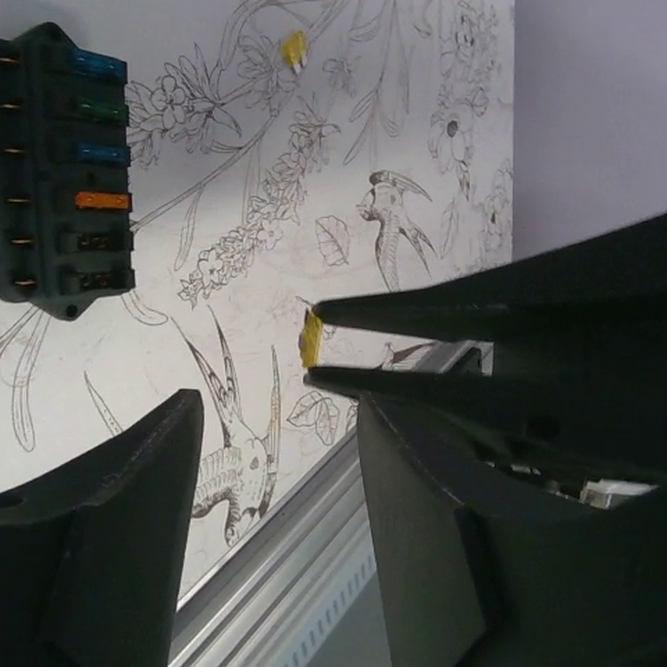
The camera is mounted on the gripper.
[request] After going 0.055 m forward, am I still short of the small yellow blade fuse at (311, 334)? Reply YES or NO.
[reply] NO.
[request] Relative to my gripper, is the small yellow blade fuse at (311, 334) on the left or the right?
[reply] right
